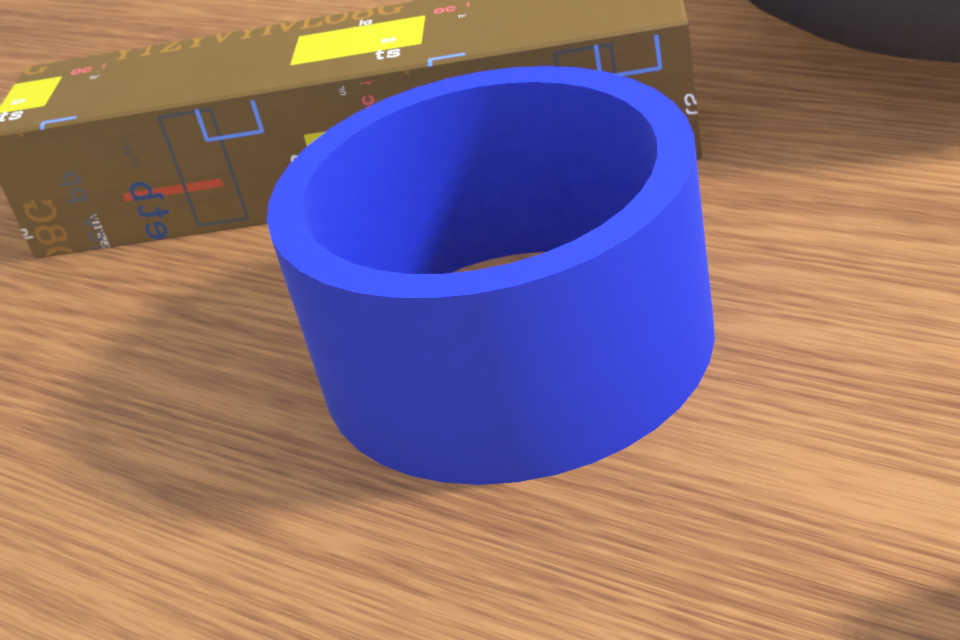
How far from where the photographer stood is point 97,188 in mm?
373

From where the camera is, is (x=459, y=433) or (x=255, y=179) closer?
(x=459, y=433)

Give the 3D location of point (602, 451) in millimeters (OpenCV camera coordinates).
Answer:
(25, 27, 276)

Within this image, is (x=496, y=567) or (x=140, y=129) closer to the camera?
(x=496, y=567)

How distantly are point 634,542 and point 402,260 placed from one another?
106 millimetres

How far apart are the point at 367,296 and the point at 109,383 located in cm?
10.5

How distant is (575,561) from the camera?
0.841 feet

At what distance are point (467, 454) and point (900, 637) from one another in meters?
0.090

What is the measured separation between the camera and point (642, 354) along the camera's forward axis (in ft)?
0.884

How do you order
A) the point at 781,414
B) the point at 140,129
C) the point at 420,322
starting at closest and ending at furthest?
1. the point at 420,322
2. the point at 781,414
3. the point at 140,129

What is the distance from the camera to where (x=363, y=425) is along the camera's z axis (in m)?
0.284

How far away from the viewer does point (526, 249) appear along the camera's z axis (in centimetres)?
34.2

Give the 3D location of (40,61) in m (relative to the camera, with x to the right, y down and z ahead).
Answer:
(-0.165, -0.097, 0.509)

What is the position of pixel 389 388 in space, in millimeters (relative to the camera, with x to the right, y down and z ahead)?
(-18, 14, 269)

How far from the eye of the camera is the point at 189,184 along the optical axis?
372 mm

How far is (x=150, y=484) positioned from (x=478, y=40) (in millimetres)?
142

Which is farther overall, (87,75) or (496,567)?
(87,75)

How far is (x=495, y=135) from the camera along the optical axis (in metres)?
0.323

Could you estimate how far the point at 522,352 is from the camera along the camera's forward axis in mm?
257

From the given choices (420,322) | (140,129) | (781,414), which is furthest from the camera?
(140,129)

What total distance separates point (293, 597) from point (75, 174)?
0.161 metres

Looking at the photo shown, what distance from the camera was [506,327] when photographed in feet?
0.832

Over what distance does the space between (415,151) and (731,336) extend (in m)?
0.086
